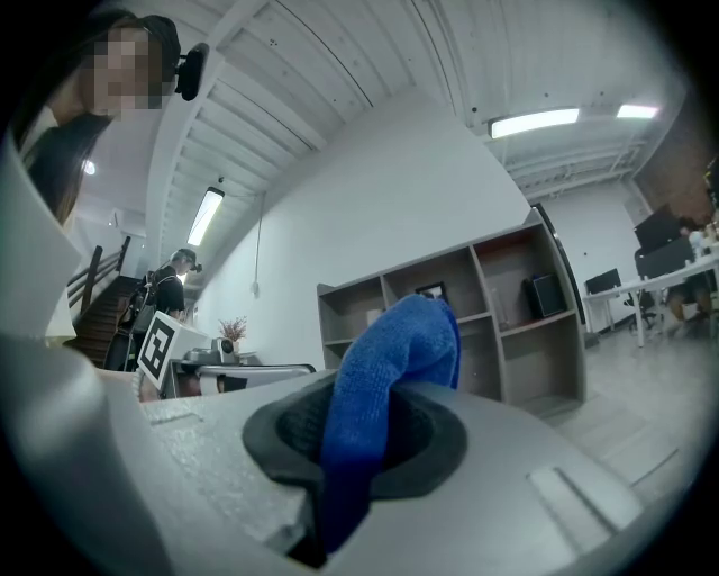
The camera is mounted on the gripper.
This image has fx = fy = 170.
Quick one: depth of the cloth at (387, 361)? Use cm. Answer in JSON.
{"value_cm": 8.0}
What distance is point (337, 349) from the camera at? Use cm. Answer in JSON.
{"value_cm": 74.8}
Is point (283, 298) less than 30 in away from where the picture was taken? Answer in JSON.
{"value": false}
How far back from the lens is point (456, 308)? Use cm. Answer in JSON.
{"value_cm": 57.1}
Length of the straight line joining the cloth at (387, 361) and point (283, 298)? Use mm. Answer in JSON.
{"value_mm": 1254}
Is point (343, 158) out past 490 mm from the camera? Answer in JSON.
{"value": true}
